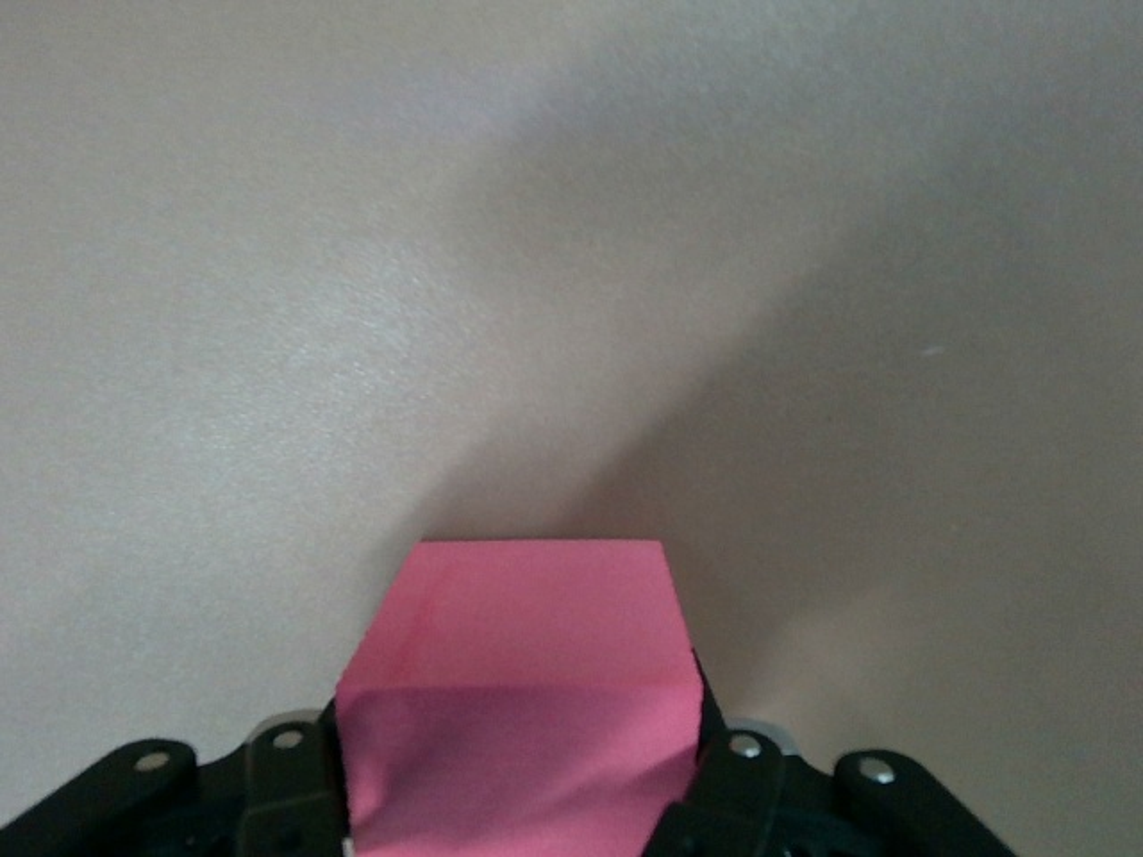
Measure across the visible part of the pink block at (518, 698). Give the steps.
Real span ≈ 5.9 cm
Endpoints: (336, 698), (700, 698)
Span in the image = 700 - 336 = 364 px
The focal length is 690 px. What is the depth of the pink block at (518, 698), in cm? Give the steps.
Distance from the camera = focal length · real span / span in the image = 690 · 5.9 / 364 = 11.2 cm
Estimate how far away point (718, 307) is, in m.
0.16
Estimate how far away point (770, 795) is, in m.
0.10
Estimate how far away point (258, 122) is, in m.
0.15
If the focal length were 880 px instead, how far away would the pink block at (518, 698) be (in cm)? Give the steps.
Distance from the camera = focal length · real span / span in the image = 880 · 5.9 / 364 = 14.3 cm
